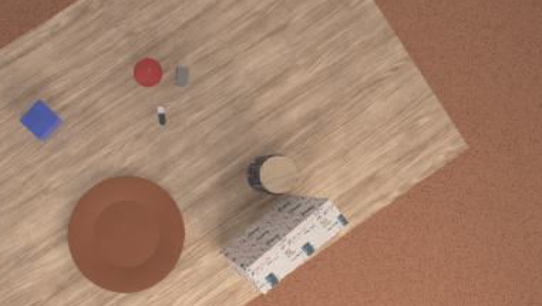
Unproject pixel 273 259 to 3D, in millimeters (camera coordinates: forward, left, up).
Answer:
(1181, -3, -192)

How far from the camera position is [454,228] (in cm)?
233.7

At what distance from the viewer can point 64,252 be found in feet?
4.487

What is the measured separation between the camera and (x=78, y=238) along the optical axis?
136.5 centimetres

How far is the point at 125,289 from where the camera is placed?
1.382 meters

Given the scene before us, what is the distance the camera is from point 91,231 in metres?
1.378

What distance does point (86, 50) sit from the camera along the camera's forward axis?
1.395 metres

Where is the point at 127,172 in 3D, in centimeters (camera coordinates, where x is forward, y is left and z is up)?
(140.6, 31.6, -4.4)

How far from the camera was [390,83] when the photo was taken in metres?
1.555

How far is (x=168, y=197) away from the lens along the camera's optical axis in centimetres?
141.1

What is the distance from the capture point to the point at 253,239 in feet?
4.355

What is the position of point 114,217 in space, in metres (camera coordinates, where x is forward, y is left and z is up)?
(1.392, 0.342, -0.140)
